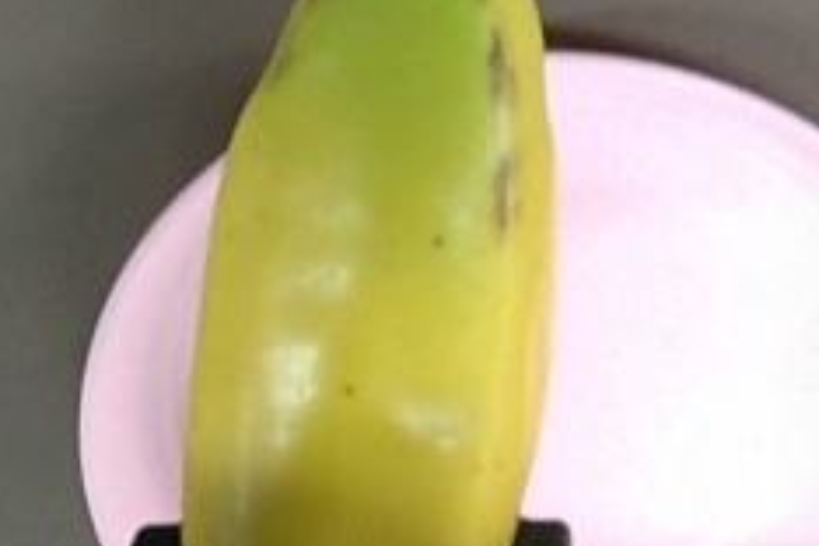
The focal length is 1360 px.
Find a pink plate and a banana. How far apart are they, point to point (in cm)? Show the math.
Pink plate: at (782, 390), depth ≈ 29.7 cm
Banana: at (362, 376), depth ≈ 13.5 cm
Difference in the image plane ≈ 9.0 cm
Depth difference = 29.7 - 13.5 = 16.2 cm
Distance = √(difference in the image plane² + depth difference²) = √(9.0² + 16.2²) = 18.5 cm
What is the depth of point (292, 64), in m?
0.144
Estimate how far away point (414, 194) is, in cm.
13.5
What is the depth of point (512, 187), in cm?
14.1
